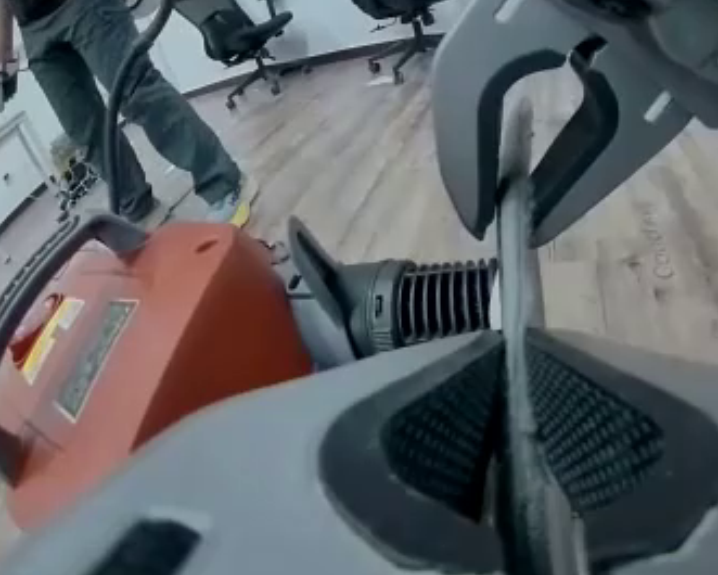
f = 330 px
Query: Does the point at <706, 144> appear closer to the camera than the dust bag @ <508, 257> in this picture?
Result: No.
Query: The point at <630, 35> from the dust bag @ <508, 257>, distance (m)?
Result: Approximately 0.098 metres.
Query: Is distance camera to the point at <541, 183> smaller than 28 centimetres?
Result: Yes.
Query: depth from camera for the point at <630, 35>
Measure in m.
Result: Approximately 0.055 metres.
